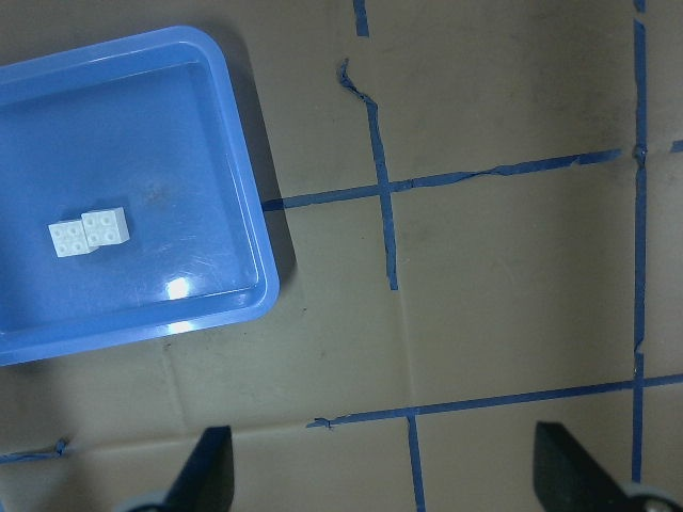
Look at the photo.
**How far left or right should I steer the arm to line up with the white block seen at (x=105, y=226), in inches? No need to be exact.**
Should be 9 inches to the left.

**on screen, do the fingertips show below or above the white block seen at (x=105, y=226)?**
In the 2D image, the fingertips are below the white block seen at (x=105, y=226).

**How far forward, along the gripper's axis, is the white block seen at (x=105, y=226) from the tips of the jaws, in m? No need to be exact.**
0.31 meters from the fingertips.

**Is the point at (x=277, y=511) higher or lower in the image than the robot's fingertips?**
In the image, the point at (x=277, y=511) appears lower than the robot's fingertips.

